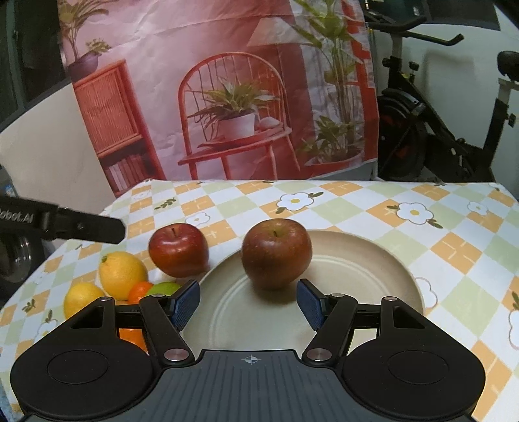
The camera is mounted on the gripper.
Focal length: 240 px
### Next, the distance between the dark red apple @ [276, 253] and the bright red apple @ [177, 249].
104 mm

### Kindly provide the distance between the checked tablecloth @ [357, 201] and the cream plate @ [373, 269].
152 mm

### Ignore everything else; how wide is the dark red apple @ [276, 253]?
63 mm

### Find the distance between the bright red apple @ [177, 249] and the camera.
238 mm

